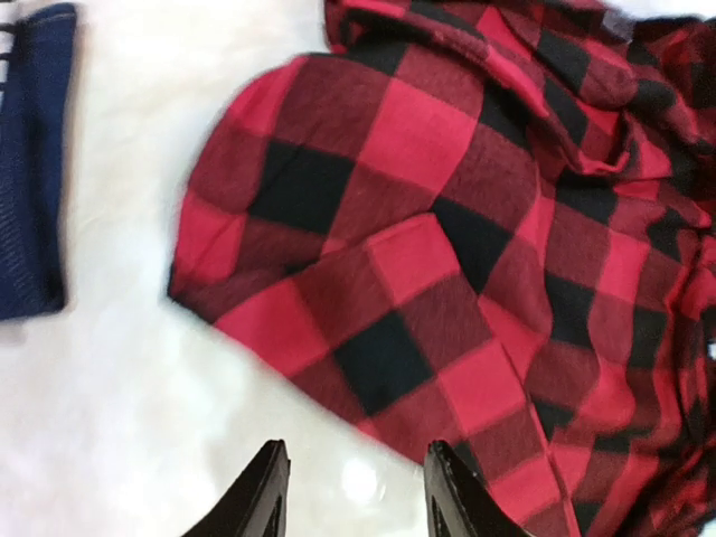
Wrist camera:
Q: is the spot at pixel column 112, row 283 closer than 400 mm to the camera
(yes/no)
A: Yes
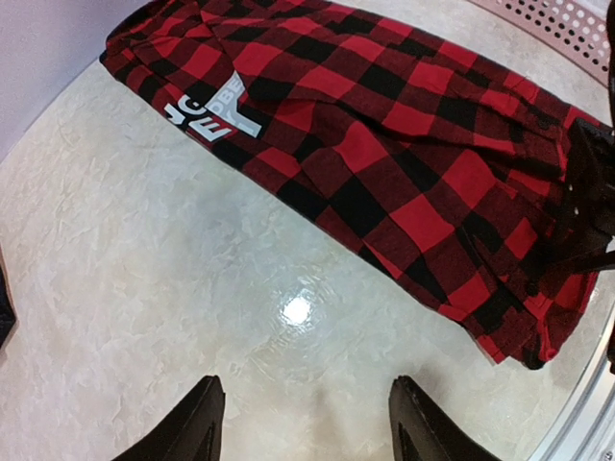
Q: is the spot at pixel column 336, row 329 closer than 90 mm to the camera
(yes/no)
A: No
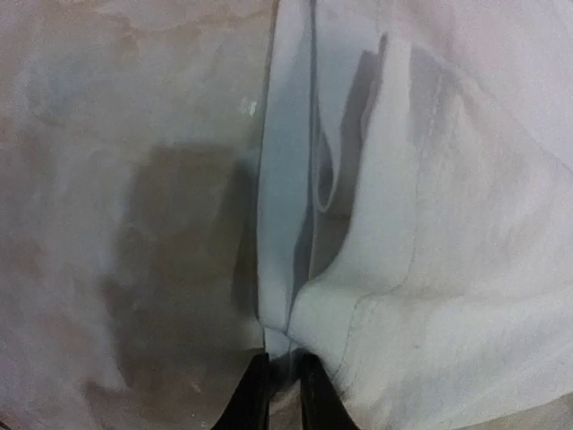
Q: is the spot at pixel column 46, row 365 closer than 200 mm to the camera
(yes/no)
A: Yes
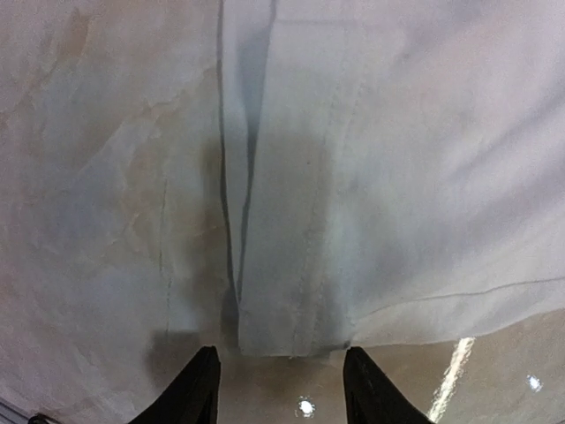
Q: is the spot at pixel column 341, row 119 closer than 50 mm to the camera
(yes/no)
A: No
